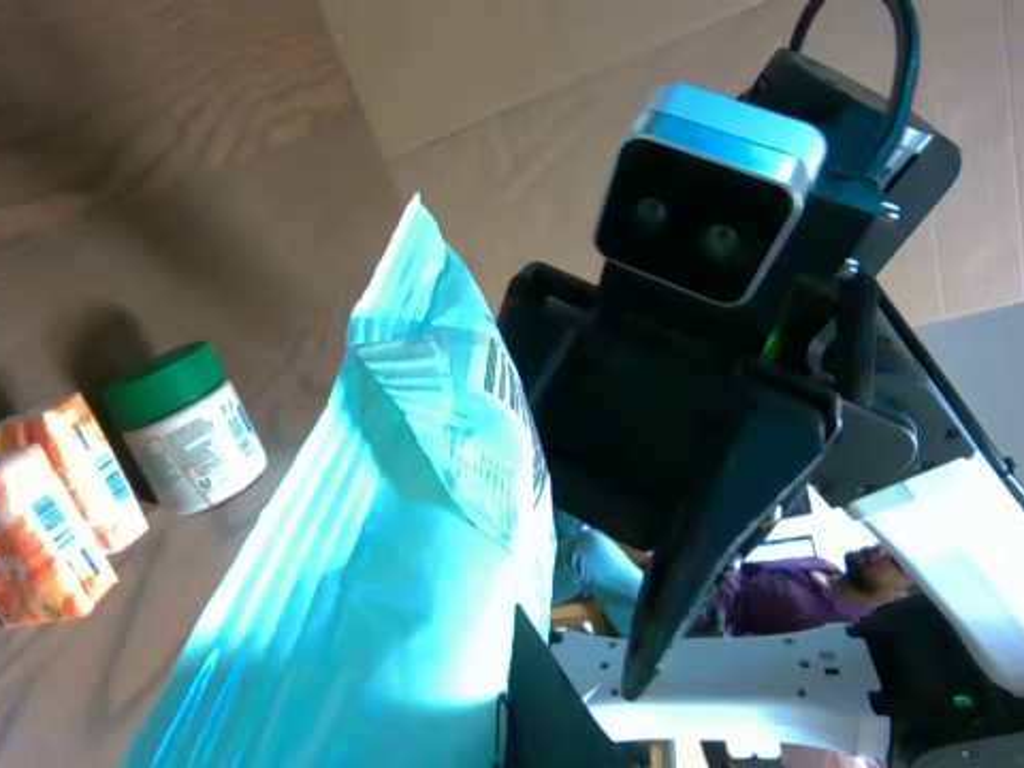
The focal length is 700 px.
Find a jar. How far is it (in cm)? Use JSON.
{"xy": [176, 408], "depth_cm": 37.0}
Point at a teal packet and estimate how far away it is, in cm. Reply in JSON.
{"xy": [342, 609], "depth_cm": 6.8}
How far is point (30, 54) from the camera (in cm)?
40.8
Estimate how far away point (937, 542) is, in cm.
30.7
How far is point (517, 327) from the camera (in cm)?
20.6
